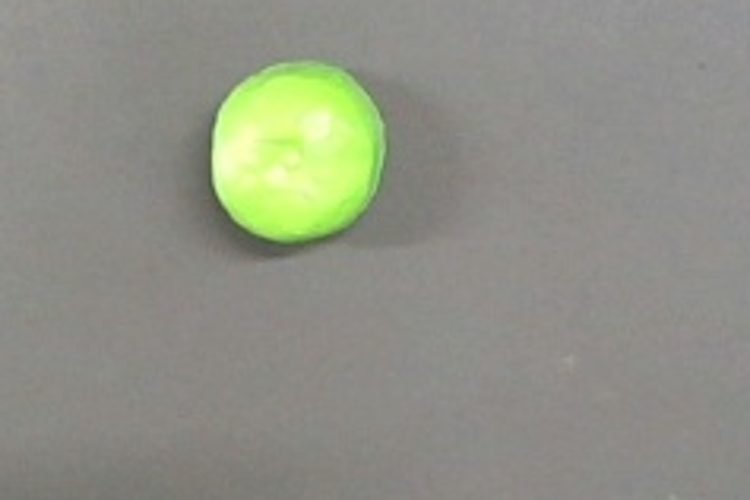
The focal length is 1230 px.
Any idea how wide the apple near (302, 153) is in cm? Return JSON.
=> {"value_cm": 7.2}
